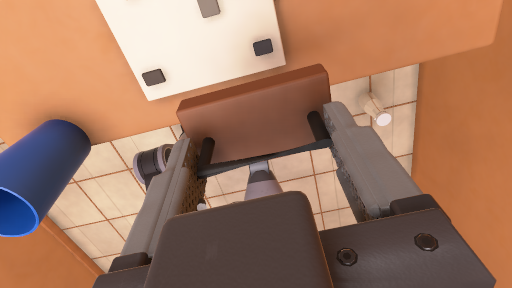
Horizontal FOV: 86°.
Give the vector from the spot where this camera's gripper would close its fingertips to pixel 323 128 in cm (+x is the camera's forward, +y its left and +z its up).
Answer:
(-1.2, -3.3, 0.7)

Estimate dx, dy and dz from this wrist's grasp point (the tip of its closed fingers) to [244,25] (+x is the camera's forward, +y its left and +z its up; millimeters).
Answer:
(112, 14, 115)

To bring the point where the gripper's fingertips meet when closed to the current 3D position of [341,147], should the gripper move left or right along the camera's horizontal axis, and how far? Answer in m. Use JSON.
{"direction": "right", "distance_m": 0.033}

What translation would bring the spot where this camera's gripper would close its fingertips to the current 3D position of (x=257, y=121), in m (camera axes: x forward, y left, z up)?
(0.006, 0.002, 0.012)

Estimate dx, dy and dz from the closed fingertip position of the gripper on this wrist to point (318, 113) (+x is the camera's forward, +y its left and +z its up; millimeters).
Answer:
(2, -34, 16)

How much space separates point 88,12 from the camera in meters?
0.271

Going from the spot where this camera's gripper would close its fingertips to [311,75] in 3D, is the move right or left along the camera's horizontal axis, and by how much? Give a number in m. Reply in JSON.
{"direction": "right", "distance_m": 0.028}

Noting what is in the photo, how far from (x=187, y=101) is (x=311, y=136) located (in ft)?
0.261

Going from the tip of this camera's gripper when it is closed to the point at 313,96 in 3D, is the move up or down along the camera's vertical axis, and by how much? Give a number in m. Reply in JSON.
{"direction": "up", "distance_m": 0.026}

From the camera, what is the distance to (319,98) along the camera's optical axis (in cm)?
15.8

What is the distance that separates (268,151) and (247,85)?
0.044 metres

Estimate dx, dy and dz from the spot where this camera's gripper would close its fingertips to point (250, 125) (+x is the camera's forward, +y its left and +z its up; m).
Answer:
(0.008, 0.006, 0.010)

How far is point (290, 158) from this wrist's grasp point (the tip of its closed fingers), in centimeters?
123.9

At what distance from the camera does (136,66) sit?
0.289 metres

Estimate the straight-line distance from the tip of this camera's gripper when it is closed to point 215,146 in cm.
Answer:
3.2

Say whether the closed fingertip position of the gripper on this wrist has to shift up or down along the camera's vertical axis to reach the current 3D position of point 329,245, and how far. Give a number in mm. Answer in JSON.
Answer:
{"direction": "down", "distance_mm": 26}

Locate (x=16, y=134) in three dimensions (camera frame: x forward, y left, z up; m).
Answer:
(0.343, 0.299, 0.012)

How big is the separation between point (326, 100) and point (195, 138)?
8.2cm

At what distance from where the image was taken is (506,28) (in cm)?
69.3

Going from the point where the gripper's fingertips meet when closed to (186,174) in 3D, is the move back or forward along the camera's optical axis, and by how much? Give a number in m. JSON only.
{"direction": "back", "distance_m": 0.029}
